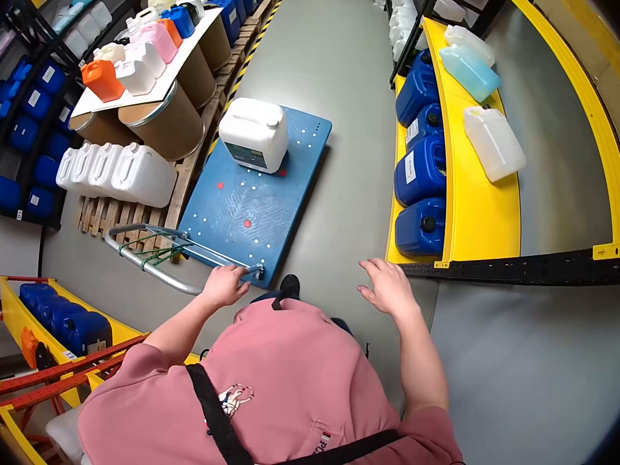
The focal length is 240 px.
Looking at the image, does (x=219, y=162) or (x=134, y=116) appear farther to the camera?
(x=219, y=162)

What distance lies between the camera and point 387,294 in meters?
0.441

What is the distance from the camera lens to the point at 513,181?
2.335ft

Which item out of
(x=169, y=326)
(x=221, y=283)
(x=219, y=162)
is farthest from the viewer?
(x=219, y=162)

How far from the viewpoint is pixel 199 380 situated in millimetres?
190

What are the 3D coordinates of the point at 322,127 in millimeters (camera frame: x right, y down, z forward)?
(79, -661, 1409)

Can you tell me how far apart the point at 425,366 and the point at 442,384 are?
55 millimetres

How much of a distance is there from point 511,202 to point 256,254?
127.1cm

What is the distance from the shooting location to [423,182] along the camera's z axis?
1013 millimetres

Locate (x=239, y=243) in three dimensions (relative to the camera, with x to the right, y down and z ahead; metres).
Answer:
(-0.392, 0.061, 1.288)

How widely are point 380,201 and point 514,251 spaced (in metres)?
1.017

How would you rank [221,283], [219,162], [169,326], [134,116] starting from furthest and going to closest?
[219,162] > [134,116] > [221,283] > [169,326]

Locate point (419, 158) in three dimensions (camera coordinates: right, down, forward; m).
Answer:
(0.508, -0.337, 0.981)

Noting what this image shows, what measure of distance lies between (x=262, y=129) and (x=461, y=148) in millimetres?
808

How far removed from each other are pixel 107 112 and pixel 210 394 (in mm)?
1646

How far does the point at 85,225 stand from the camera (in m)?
1.316

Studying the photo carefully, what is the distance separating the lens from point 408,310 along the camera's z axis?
0.411m

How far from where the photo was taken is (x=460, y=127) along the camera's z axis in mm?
723

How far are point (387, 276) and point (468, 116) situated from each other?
702mm

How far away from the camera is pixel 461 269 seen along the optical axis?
23.12 inches

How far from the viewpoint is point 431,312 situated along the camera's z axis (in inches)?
56.72

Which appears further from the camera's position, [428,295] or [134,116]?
[428,295]

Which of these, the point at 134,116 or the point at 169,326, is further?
the point at 134,116
